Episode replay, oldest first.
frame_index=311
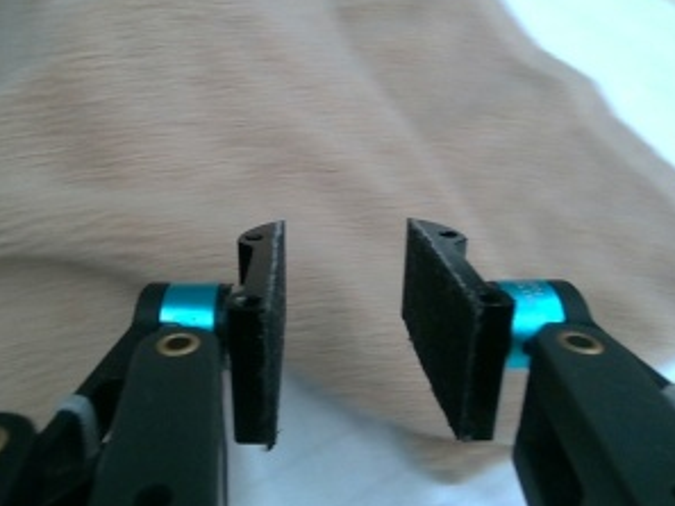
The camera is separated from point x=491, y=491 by 17 cm.
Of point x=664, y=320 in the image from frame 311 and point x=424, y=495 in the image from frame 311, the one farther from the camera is point x=664, y=320 in the image from frame 311.
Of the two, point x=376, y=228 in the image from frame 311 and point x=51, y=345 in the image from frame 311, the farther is point x=376, y=228 in the image from frame 311.
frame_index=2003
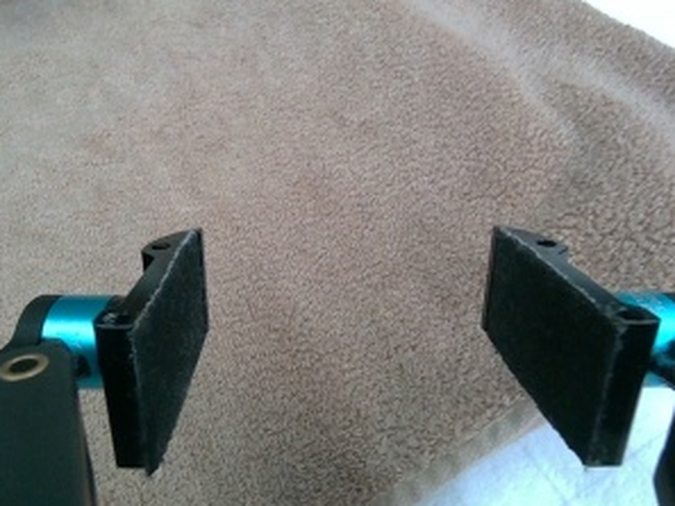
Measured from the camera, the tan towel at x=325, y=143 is 21 cm away.
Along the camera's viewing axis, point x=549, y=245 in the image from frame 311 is 23 cm out.
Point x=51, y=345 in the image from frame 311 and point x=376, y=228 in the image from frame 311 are 14 cm apart.
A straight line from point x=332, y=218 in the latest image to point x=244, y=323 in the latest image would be 5 cm long.
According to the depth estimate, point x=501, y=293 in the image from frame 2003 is 10 cm from the camera.
